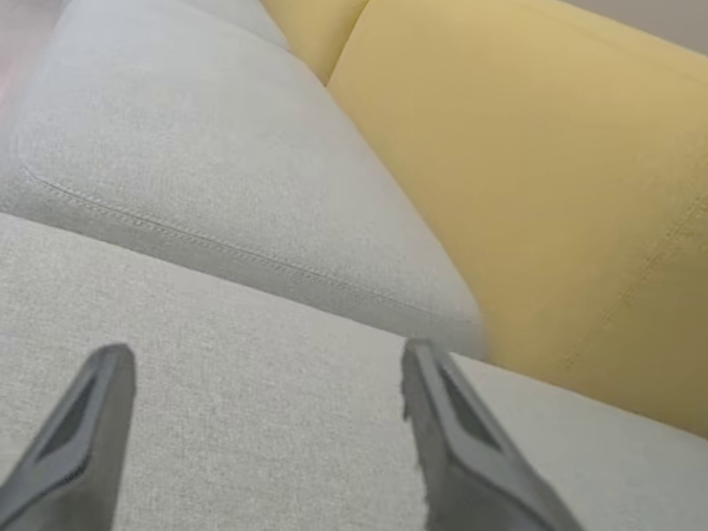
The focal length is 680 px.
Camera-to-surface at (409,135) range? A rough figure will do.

1.21 meters

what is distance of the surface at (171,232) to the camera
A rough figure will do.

0.60 meters

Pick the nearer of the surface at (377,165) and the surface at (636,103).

The surface at (636,103)

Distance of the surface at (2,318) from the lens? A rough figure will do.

0.32 meters

